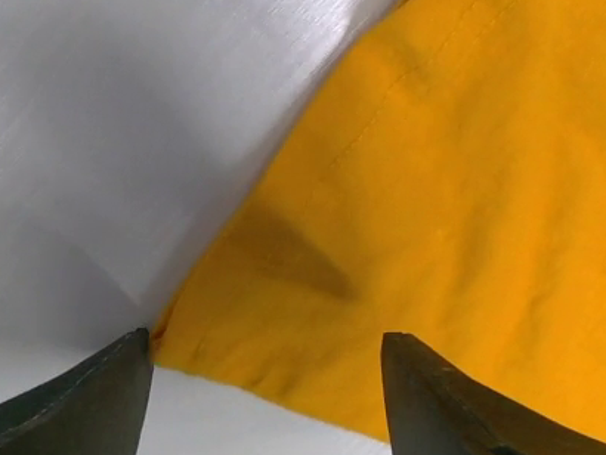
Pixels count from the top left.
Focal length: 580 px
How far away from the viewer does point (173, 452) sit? approximately 6.5 inches
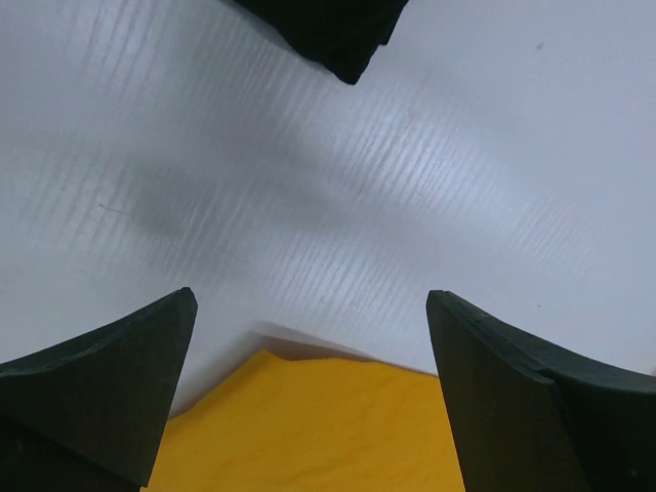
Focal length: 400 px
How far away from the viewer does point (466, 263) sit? approximately 8.6 inches
